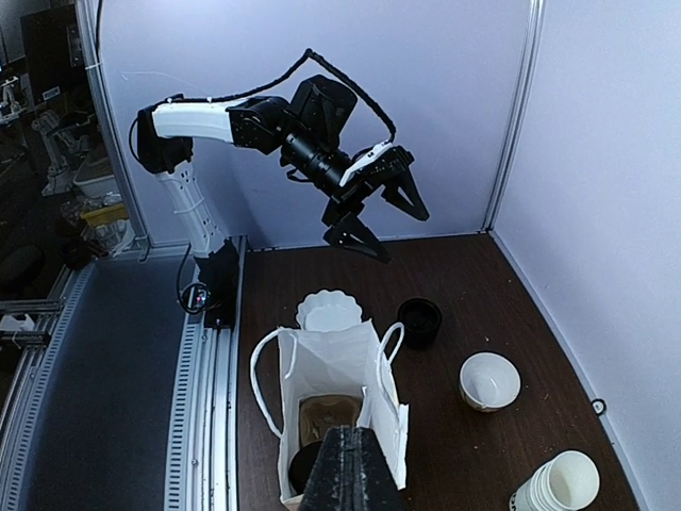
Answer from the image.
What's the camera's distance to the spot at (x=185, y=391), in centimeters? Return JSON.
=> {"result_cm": 61.5}
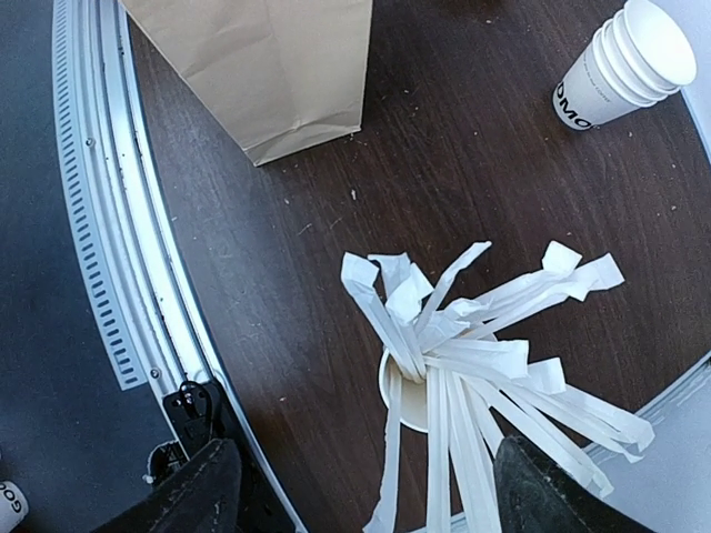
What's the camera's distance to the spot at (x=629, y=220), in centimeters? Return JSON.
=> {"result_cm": 36.8}
